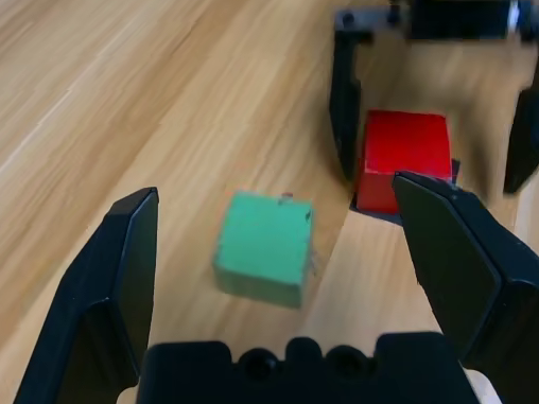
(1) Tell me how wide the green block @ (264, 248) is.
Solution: 0.043 meters
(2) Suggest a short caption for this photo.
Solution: Colored blocks between robot grippers
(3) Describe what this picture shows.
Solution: A green block and a red block sit on a wood-grain surface, with black gripper fingers in the foreground and another black gripper around the red block.
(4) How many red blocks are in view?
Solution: There is one red block.
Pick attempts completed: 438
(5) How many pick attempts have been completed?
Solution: 438 pick attempts
